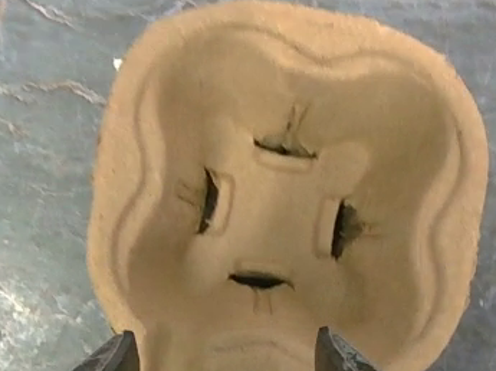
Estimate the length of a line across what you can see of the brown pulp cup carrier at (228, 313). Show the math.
True span ≈ 9.5 cm
Opposite edges: (100, 300), (450, 336)
Span in pixels = √((450 - 100)² + (336 - 300)²) = 352 px
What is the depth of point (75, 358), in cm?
24.5
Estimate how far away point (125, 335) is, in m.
0.14
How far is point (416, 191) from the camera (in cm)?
17.7
